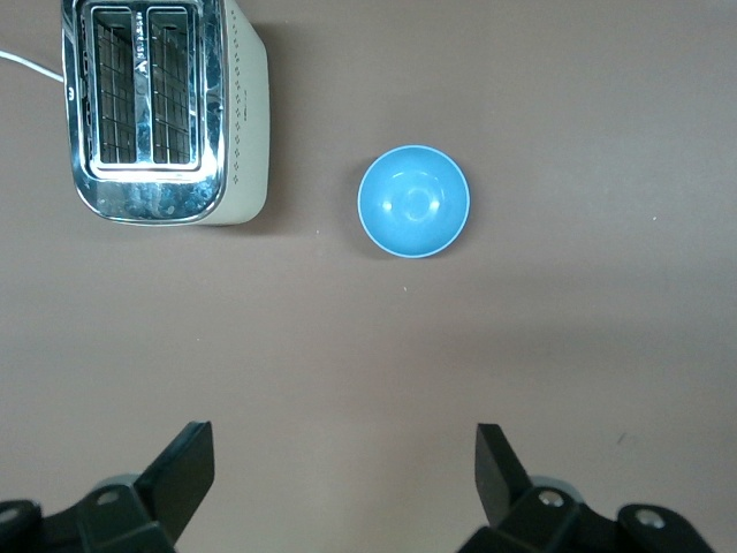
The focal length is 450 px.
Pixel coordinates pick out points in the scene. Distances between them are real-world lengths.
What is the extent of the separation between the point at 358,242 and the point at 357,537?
43.2 centimetres

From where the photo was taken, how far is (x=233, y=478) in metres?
0.648

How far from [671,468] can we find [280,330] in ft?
1.918

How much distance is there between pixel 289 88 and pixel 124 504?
56.6cm

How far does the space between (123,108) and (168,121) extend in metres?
0.048

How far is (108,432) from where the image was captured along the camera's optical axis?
64.5cm

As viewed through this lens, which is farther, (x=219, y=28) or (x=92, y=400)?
(x=92, y=400)

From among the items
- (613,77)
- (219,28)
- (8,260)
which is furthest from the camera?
(8,260)

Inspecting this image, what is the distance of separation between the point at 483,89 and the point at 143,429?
26.24 inches

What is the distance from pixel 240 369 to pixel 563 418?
0.459 metres

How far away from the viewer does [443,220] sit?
0.566 m

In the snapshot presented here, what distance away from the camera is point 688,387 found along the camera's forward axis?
0.610 m

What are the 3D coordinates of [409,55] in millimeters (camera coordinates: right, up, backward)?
(48, 290, -571)

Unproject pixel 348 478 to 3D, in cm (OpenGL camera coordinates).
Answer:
(-3.4, -28.5, -64.2)

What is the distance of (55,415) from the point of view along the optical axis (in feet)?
2.115

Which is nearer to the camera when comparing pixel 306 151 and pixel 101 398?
pixel 306 151

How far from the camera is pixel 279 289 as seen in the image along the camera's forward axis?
24.12 inches

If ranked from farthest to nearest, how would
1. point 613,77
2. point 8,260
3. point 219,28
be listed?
1. point 8,260
2. point 613,77
3. point 219,28

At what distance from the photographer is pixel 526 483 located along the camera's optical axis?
0.382 ft

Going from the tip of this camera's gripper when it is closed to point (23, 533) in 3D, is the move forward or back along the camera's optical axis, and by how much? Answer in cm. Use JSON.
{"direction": "back", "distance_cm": 6.8}

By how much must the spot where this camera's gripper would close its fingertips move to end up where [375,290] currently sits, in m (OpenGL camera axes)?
(0.016, 0.049, -0.445)

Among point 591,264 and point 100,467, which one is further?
point 100,467

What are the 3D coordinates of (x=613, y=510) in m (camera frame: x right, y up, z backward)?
(0.347, -0.330, -0.636)

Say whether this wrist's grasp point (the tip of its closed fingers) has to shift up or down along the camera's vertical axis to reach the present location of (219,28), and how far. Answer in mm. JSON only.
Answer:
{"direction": "up", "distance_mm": 297}

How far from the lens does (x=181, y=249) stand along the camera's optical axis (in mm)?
610

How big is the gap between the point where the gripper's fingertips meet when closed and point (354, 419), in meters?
0.486

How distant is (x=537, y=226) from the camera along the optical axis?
23.28 inches
